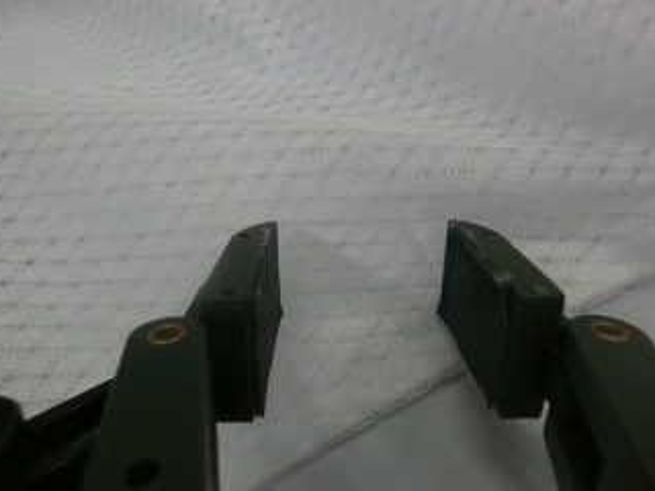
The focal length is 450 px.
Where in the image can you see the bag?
[211, 123]

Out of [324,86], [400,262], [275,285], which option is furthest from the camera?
[324,86]

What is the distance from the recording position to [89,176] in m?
0.15

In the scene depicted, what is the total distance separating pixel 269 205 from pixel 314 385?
0.205 feet

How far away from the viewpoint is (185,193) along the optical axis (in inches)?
5.96

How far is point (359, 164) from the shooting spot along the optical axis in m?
0.14

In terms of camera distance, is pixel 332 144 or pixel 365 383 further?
pixel 332 144

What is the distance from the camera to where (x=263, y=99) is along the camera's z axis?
17.8cm

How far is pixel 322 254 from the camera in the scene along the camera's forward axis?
12.5cm

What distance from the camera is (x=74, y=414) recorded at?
6.4 centimetres

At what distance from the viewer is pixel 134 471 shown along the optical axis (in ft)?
0.16

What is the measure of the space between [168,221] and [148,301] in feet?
0.10

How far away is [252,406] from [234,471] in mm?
34

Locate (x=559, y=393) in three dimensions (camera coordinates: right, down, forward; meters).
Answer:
(0.036, 0.023, 0.068)

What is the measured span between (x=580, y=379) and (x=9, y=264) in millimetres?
160

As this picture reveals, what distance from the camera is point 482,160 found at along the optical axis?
14.3cm

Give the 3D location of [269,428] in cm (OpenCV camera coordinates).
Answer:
(-1.3, 4.0, 9.6)

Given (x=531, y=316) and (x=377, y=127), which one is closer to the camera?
(x=531, y=316)
